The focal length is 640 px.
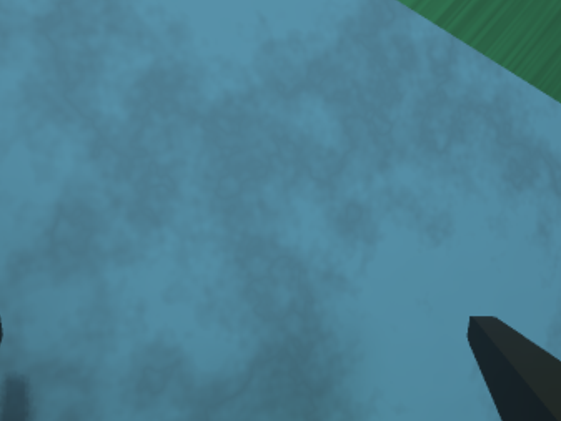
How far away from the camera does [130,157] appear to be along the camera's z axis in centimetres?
10.9

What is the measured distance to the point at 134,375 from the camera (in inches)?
4.33

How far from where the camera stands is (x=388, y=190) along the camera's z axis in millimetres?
132

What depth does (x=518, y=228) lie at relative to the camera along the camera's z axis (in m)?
0.15

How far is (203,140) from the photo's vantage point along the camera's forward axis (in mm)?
115
